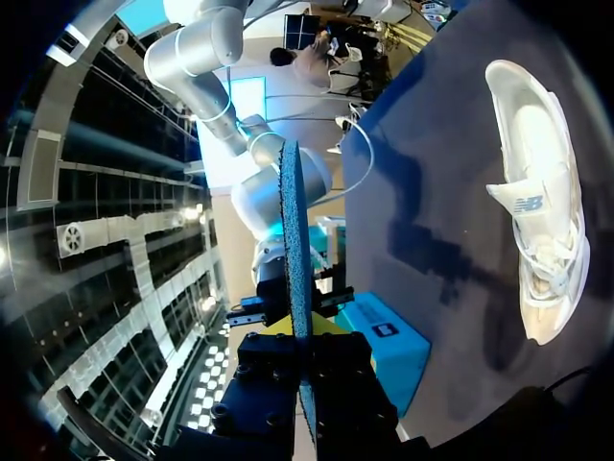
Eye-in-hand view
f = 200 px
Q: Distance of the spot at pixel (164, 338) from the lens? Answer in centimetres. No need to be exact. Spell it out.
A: Three hundred sixty-eight centimetres.
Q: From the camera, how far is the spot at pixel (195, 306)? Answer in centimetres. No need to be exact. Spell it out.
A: Five hundred forty-four centimetres.
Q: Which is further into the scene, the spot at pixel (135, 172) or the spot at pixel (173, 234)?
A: The spot at pixel (173, 234).
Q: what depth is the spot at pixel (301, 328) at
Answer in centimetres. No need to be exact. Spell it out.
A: Eight centimetres.
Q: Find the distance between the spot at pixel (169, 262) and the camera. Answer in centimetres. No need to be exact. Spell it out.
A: Four hundred fifty-five centimetres.
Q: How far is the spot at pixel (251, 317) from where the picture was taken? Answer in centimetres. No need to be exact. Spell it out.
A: Twenty centimetres.
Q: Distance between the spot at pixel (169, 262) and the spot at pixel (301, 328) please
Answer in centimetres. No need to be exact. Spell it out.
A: Five hundred eighty-two centimetres.
